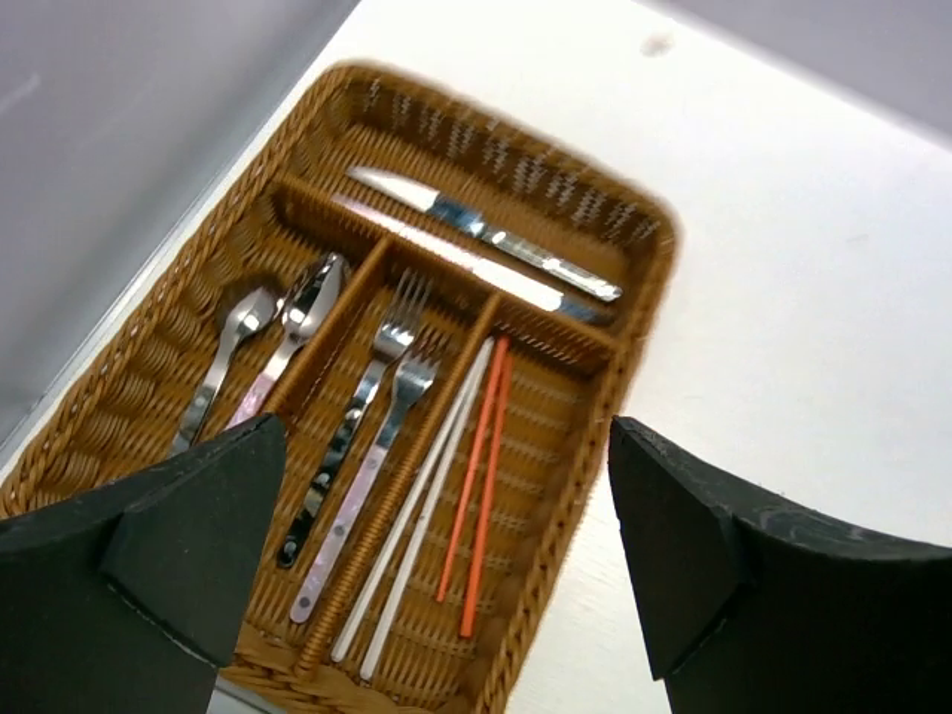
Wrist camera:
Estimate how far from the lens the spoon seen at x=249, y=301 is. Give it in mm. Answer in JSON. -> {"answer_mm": 410}
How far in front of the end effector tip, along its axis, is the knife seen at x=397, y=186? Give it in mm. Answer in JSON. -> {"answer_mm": 319}
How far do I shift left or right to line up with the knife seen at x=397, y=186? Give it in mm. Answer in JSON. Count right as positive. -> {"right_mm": -50}
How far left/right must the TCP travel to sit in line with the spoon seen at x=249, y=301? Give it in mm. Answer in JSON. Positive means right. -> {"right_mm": -148}
